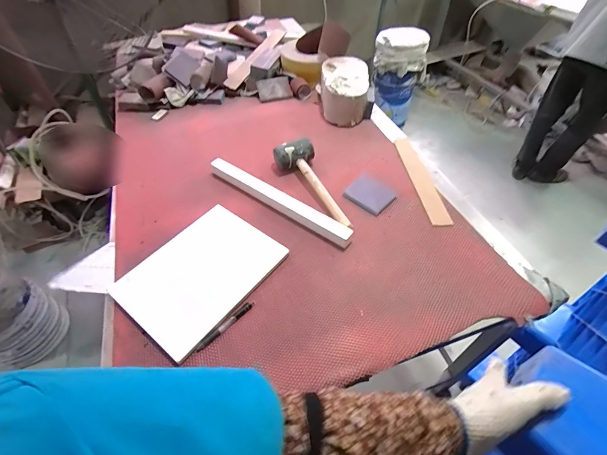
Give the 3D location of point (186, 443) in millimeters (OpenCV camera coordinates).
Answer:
(-73, 136, 204)

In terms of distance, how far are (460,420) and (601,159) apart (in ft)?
7.383

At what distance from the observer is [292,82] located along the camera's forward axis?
3.952 feet

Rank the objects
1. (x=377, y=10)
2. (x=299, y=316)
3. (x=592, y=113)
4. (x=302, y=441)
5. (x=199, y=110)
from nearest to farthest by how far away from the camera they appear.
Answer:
(x=302, y=441) → (x=299, y=316) → (x=199, y=110) → (x=592, y=113) → (x=377, y=10)

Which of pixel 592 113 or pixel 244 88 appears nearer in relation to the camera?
pixel 244 88

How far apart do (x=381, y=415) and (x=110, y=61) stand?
1.659 m

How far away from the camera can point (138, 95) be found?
116.8cm

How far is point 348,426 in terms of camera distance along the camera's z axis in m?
0.341

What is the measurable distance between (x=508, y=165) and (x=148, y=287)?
6.659 ft

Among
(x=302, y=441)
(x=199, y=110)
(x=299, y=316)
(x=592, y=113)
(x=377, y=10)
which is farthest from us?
(x=377, y=10)

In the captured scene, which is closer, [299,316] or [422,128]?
[299,316]

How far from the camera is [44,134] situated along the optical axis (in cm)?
130.9

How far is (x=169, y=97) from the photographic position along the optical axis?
1.181 m

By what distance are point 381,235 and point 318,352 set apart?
12.65 inches

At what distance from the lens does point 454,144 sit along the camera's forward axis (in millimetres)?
2076

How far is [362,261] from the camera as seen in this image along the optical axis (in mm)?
754

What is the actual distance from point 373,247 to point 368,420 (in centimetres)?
46.7

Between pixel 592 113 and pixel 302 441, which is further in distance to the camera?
pixel 592 113

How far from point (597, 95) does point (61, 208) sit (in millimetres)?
2502

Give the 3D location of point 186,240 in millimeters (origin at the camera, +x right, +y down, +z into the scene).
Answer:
(-281, 31, 781)

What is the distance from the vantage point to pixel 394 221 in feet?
2.709

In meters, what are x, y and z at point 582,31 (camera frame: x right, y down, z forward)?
(1.135, -0.796, 1.316)

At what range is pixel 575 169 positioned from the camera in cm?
184.1
